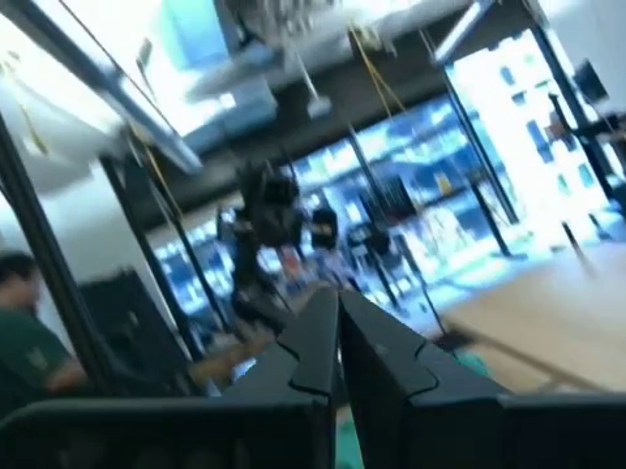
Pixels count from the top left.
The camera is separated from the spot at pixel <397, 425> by 7 centimetres.
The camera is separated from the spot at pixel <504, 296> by 47 centimetres.
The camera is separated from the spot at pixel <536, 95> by 406 centimetres.
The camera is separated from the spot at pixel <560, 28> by 381 centimetres.
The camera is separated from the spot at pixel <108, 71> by 280 centimetres.
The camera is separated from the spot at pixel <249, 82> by 398 centimetres.
